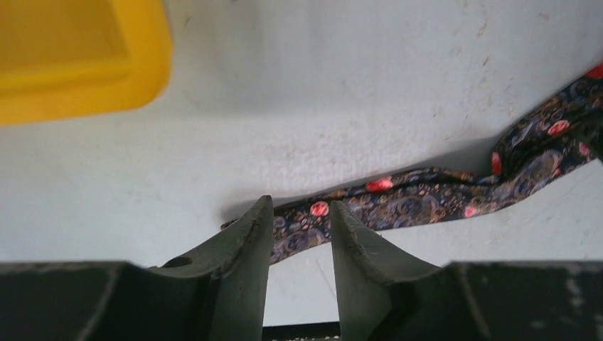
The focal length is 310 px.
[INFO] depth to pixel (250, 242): 10 centimeters.
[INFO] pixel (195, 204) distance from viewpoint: 22 centimeters.
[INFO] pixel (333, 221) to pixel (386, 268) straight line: 7 centimeters.
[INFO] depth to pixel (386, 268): 7 centimeters.
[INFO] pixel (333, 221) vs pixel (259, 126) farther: Pixel (259, 126).
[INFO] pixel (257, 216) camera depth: 12 centimeters.
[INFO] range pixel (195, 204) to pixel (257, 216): 12 centimeters.
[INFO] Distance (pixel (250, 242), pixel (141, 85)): 8 centimeters.
